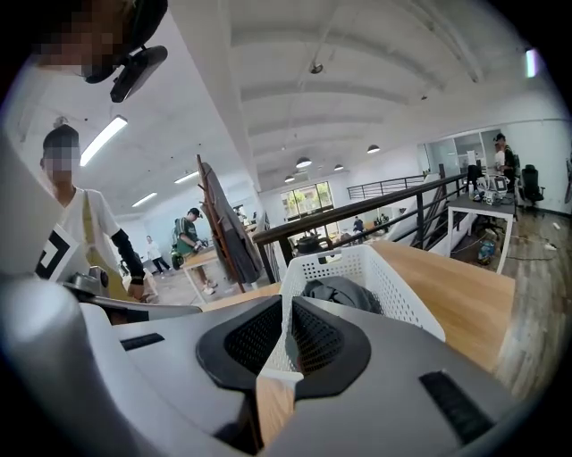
Q: how far apart the surface at (195, 294) and the surface at (332, 141)
Report lengths in metres.
A: 6.51 m
Q: Could you estimate how far the surface at (388, 162) is from the camera (metres)?
A: 4.68 m
Q: Is the surface at (239, 239) more in the foreground than the surface at (332, 141)? Reply YES or NO.
A: YES
